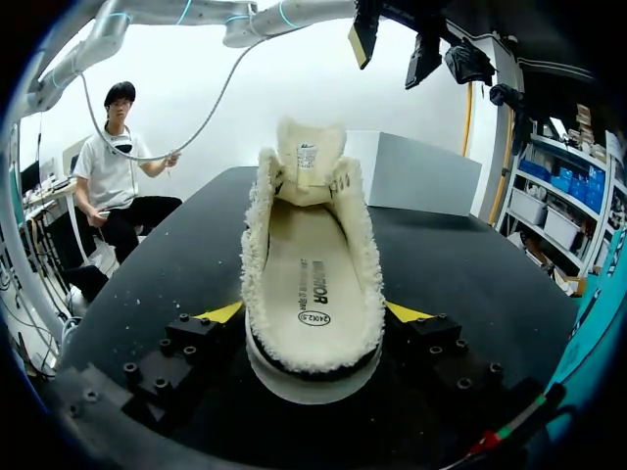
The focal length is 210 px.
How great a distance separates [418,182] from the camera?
36.6 centimetres

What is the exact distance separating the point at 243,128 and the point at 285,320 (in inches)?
58.16

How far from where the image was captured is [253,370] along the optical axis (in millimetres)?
96

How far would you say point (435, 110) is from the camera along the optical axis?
4.148 ft

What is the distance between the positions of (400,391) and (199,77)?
1713mm

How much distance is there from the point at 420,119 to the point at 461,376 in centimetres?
177.8

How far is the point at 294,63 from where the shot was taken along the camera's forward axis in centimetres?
106.8

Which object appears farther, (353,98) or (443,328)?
(353,98)

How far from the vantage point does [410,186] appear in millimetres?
369

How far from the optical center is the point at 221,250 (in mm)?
205

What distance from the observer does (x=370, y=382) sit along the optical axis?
95 mm

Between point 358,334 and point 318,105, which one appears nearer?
point 358,334

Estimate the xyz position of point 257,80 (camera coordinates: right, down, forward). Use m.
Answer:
(-0.399, -1.053, 1.097)

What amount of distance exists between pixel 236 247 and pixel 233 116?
137.6cm

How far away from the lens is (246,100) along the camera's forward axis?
1.155 m

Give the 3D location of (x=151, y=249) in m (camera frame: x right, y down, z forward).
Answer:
(-0.193, 0.019, 0.186)

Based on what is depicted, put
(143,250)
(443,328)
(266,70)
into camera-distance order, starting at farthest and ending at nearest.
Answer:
1. (266,70)
2. (143,250)
3. (443,328)

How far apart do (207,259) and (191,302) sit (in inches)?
2.34

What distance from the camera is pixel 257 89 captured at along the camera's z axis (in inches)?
44.46

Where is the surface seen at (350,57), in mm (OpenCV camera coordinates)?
(257, -1286, 1080)

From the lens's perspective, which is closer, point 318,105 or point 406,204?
point 406,204

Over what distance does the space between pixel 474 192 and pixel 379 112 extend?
120.8 cm

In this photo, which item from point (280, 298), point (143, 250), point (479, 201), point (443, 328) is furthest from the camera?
point (479, 201)
